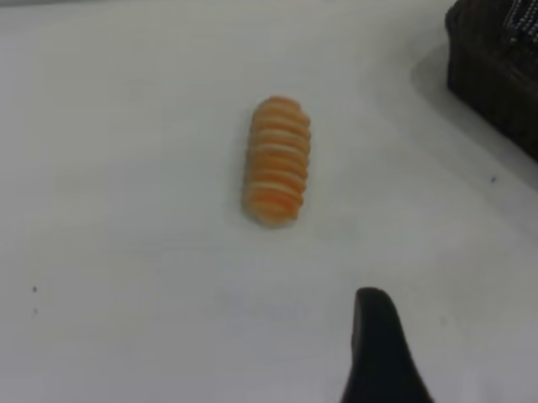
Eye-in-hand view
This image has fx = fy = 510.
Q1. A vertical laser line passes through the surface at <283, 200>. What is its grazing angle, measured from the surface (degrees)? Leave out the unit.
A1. 66

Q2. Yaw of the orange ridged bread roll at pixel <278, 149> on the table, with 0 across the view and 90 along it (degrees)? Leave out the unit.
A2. 85

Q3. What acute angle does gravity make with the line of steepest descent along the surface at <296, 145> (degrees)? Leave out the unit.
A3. 64

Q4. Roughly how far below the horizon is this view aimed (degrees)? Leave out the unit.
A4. 60

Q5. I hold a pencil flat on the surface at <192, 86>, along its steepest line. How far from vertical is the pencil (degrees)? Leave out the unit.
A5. 90

